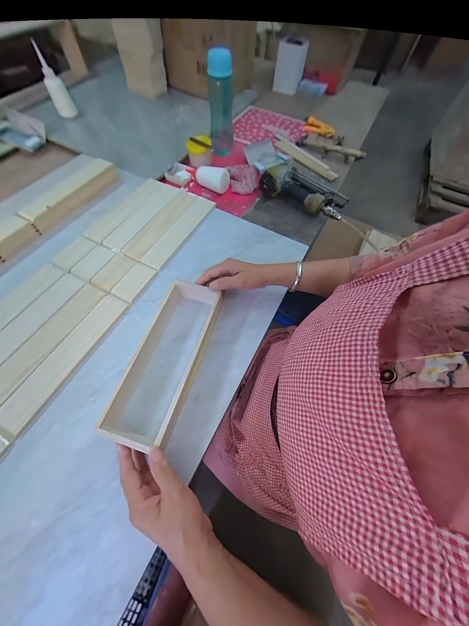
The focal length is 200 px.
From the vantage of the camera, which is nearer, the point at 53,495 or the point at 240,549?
the point at 53,495

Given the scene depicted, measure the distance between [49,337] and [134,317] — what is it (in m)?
0.163

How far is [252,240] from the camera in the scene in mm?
537

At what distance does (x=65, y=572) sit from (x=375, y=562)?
390mm

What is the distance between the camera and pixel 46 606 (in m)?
0.255

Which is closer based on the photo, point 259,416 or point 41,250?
point 259,416

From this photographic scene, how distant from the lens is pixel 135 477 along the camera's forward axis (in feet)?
0.864

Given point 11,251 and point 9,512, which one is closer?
point 9,512

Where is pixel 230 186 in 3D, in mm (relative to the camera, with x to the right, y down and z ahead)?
(-12, -409, 664)

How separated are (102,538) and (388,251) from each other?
1.832ft

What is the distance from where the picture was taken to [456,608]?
90mm

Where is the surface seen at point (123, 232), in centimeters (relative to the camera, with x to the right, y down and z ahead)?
(-28.0, -20.5, 51.9)

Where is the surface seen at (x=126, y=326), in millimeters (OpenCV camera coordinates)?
(-222, 27, 422)

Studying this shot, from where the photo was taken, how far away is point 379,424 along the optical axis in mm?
133

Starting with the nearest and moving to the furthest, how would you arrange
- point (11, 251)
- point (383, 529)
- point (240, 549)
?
point (383, 529) → point (11, 251) → point (240, 549)

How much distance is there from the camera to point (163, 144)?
29.25 inches

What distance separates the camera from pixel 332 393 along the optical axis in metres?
0.164

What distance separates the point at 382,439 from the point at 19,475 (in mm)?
483

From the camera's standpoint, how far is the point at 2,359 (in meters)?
0.381

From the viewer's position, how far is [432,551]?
0.335 ft

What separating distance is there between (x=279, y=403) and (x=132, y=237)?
507 mm

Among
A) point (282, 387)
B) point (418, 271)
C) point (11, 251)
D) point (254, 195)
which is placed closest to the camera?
point (418, 271)
